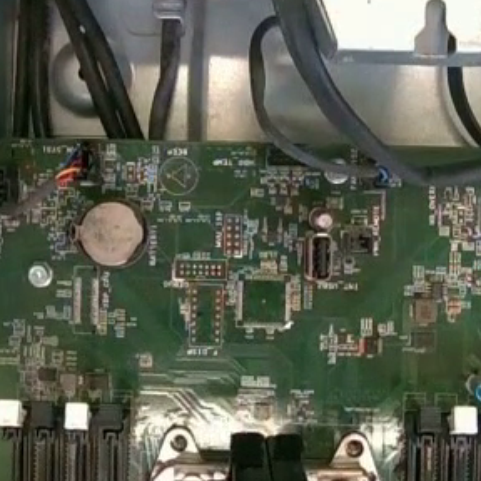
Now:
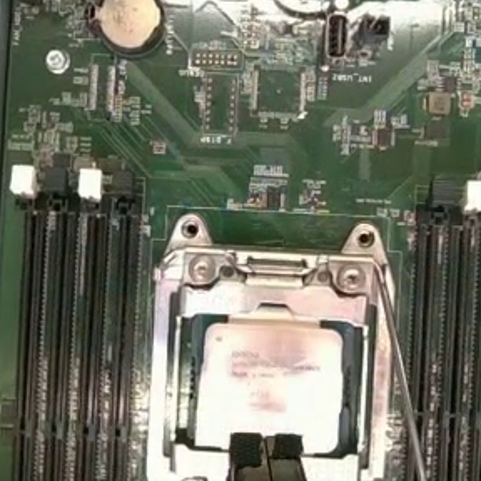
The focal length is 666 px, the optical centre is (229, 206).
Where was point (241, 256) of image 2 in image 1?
hidden
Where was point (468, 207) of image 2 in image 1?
[456, 432]
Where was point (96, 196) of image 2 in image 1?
[82, 427]
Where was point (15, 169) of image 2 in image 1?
[1, 402]
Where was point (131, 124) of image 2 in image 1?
[116, 337]
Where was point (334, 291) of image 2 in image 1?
out of view
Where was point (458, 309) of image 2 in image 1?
out of view
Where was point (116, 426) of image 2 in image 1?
out of view
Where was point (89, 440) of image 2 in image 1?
out of view
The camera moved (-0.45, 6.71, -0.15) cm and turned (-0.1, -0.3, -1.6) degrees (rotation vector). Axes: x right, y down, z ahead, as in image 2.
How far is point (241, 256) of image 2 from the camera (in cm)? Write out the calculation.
In image 1: hidden, so can't triangulate
Depth by eye ~ 20.7 cm
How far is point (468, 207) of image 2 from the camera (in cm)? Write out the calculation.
In image 1: (456, 432)
Lens distortion: small
With the camera's turn undone = (456, 432) rotated by (0.1, 0.3, 1.6) degrees = (453, 437)
Shift in y = 437 - 207 = 230 px
Pixels from centre = 437 - 206 = 231 px
Depth = (focal length * move down - pixels from centre * move ahead) / shift = (666 * 6.71 - 231 * (-0.15)) / 230 = (4468.86 - (-34.65)) / 230 = 4503.51 / 230 = 19.6 cm
